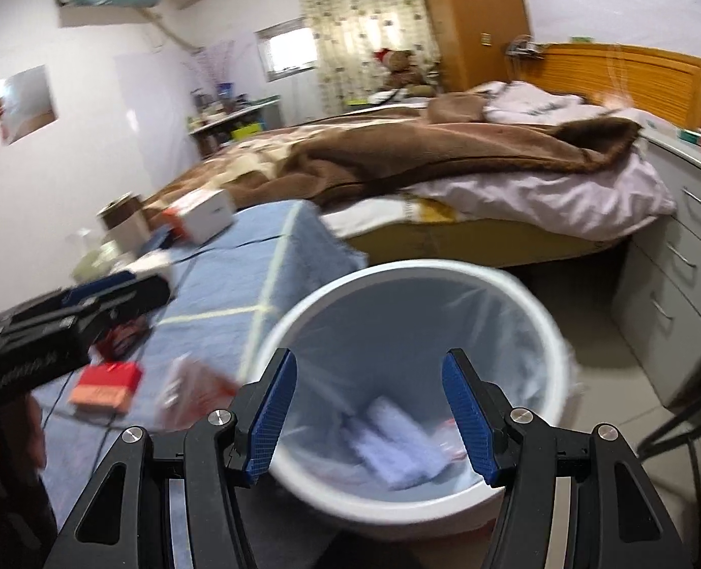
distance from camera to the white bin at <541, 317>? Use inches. 8.3
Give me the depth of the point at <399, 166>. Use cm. 67.2
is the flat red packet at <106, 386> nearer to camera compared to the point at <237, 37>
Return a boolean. True
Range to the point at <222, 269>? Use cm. 40.5
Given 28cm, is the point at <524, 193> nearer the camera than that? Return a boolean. False
